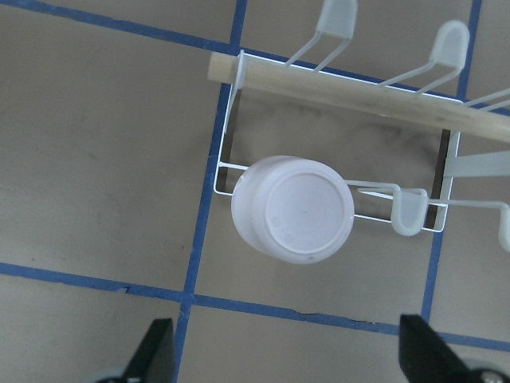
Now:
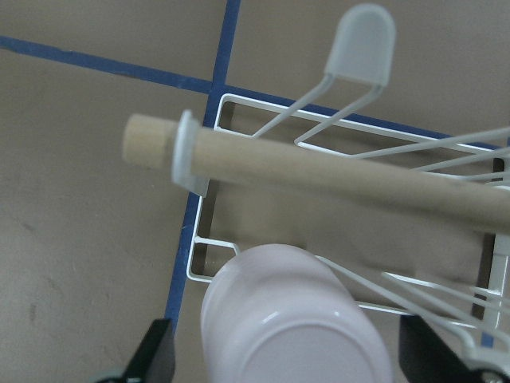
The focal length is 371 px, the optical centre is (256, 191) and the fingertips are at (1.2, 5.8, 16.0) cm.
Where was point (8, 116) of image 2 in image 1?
[74, 70]
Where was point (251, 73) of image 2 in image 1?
[259, 37]
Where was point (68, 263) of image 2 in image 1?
[123, 183]
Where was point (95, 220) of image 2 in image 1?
[142, 151]
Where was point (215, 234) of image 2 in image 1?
[233, 162]
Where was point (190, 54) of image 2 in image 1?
[212, 23]
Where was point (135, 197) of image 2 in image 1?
[172, 134]
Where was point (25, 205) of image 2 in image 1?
[89, 140]
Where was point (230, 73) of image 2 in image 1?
[243, 37]
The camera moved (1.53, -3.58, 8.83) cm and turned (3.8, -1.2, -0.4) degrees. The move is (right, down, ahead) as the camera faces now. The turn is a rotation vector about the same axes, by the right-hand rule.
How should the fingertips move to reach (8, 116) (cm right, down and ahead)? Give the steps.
In image 1: (74, 70)
Lens distortion: small
Without the rotation = (74, 70) rotated by (-3.8, 1.2, 0.4) degrees = (88, 97)
Parallax in x = 88 − 8 = 80 px
Pixels from centre = 88 − 256 = -168 px
Depth = (focal length × move right − pixels from centre × move ahead) / parallax = (371 × 1.53 − (-168) × 8.83) / 80 = (567.63 − (-1483.44)) / 80 = 2051.07 / 80 = 25.6 cm
Right of the camera = (x − centre x) × depth / focal length = (8 − 256) × 25.6 / 371 = -17.1 cm
Down from the camera = (y − centre y) × depth / focal length = (116 − 191) × 25.6 / 371 = -5.2 cm
From the fingertips = (right, down, depth) − fingertips = (-17.1, -5.2, 25.6) − (1.2, 5.8, 16.0) = (-18.3, -11.0, 9.6) cm
Would closing now pinch that exact spot? no
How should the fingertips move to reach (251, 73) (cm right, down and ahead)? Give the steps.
In image 1: (259, 37)
Lens distortion: small
Without the rotation = (259, 37) rotated by (-3.8, 1.2, 0.4) degrees = (268, 65)
Parallax in x = 268 − 251 = 17 px
Pixels from centre = 268 − 256 = 12 px
Depth = (focal length × move right − pixels from centre × move ahead) / parallax = (371 × 1.53 − 12 × 8.83) / 17 = (567.63 − 105.96) / 17 = 461.67 / 17 = 27.2 cm
Right of the camera = (x − centre x) × depth / focal length = (251 − 256) × 27.2 / 371 = -0.4 cm
Down from the camera = (y − centre y) × depth / focal length = (73 − 191) × 27.2 / 371 = -8.7 cm
From the fingertips = (right, down, depth) − fingertips = (-0.4, -8.7, 27.2) − (1.2, 5.8, 16.0) = (-1.6, -14.5, 11.2) cm
Would closing now pinch that exact spot? no
